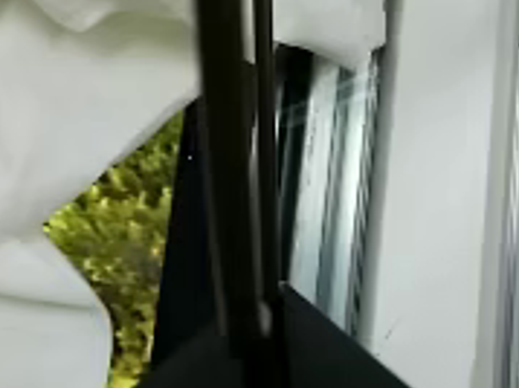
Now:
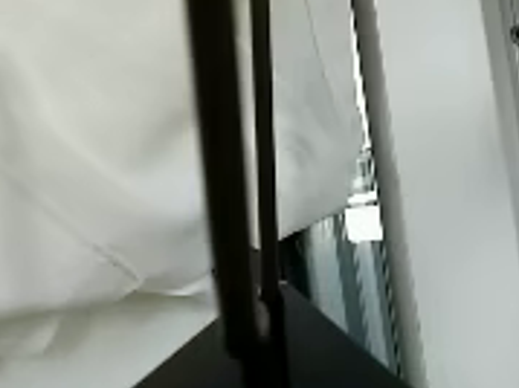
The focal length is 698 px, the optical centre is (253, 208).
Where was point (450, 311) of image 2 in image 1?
[424, 123]
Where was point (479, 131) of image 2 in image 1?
out of view
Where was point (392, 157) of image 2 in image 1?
out of view
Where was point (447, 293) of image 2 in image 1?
[425, 109]
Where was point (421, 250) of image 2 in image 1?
[411, 68]
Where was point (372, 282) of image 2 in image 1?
[364, 79]
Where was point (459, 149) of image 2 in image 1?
out of view
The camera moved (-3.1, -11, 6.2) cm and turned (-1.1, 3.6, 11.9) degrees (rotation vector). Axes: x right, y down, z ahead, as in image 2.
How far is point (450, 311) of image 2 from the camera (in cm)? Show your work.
In image 1: (424, 123)
Lens distortion: small
With the camera's turn undone = (424, 123) rotated by (1.1, -3.6, -11.9) degrees = (357, 82)
Shift in y = 82 − 311 = -229 px
Pixels from centre = 82 − 208 = -126 px
Depth = (focal length × move down − pixels from centre × move ahead) ÷ shift = (698 × (-11) − (-126) × 6.2) ÷ (-229) = (-7678 − (-781.2)) ÷ (-229) = -6896.8 ÷ (-229) = 30.1 cm
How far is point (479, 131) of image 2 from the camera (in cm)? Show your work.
In image 1: out of view, so can't triangulate
Depth by eye ≈ 31.8 cm
